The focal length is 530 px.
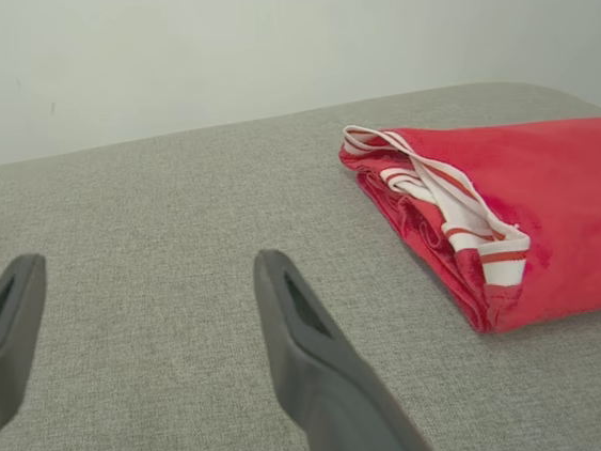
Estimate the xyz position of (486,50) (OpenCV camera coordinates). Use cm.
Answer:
(21.7, -21.0, 70.8)

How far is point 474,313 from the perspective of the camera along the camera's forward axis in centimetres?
24.7

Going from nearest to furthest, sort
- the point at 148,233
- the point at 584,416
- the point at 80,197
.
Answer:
the point at 584,416 < the point at 148,233 < the point at 80,197

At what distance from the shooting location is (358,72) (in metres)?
0.683

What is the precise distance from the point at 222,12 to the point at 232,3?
0.014m

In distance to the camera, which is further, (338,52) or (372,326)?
(338,52)

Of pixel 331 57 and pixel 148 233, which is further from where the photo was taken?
pixel 331 57

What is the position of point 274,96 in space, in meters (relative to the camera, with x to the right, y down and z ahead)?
(-0.033, -0.161, 0.671)

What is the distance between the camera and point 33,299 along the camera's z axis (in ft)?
0.297

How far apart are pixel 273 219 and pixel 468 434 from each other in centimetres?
15.7

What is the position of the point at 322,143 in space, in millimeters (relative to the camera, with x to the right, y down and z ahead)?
(15, -62, 413)

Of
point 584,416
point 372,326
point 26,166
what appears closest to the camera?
point 584,416

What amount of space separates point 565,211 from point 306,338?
0.218m

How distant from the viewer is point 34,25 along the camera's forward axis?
56.2 centimetres

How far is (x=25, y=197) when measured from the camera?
0.364 m

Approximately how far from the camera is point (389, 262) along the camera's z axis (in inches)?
11.19

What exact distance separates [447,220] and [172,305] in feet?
0.456

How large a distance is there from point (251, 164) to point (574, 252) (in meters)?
0.210

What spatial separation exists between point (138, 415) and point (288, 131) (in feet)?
0.976

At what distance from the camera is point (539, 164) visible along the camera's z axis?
312mm

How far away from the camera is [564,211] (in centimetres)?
27.2

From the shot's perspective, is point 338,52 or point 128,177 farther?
point 338,52

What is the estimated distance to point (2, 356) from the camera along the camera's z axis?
0.246 ft
